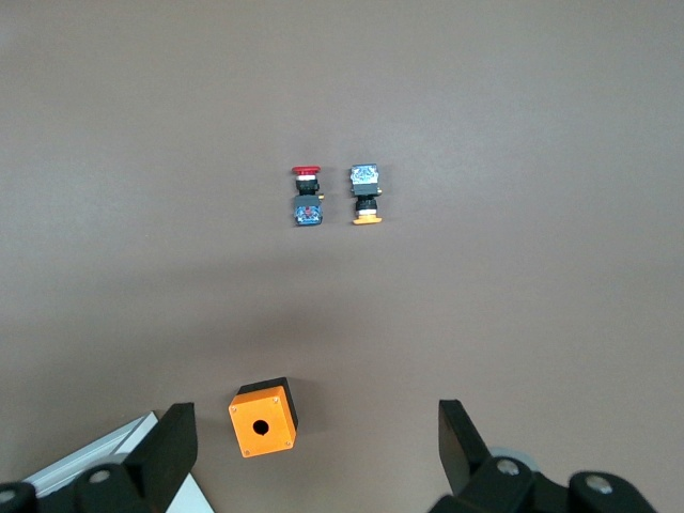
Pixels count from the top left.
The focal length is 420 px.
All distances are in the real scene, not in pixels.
Q1. Calculate the distance from pixel (x=292, y=297) to pixel (x=373, y=118).
A1. about 27.2 centimeters

Q2. What's the depth of pixel (x=476, y=129) in this frame?
A2. about 55.5 centimeters

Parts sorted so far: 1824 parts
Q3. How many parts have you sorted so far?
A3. I have sorted 1824 parts so far.

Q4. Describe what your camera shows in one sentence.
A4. Two small push-button switches, one red and one yellow, lie on a plain grey-beige surface above an orange and black box, with black gripper parts at the bottom edge.

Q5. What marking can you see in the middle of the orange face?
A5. There is a round black hole or dot in the middle of the orange face.

Q6. depth from camera for pixel (x=293, y=136)
A6. about 56.1 centimeters

Q7. Using depth, how far is pixel (x=66, y=319) from the orange box at (x=263, y=420)?
A7. about 33.0 centimeters

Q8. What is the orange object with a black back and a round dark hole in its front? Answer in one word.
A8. Box

